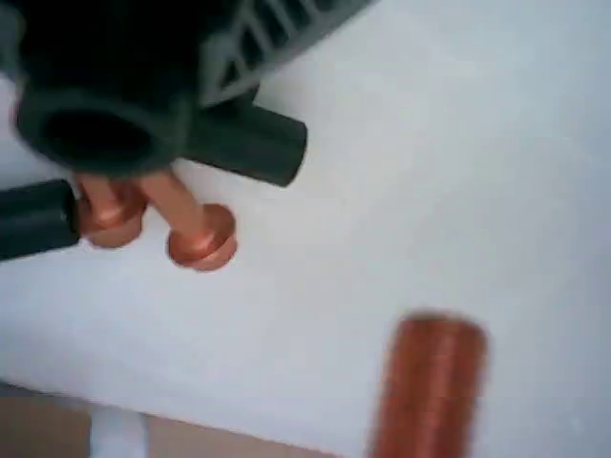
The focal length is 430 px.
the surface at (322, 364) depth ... 278 mm
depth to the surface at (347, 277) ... 261 mm
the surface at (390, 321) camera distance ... 275 mm
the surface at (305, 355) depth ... 275 mm
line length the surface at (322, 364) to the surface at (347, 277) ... 62 mm
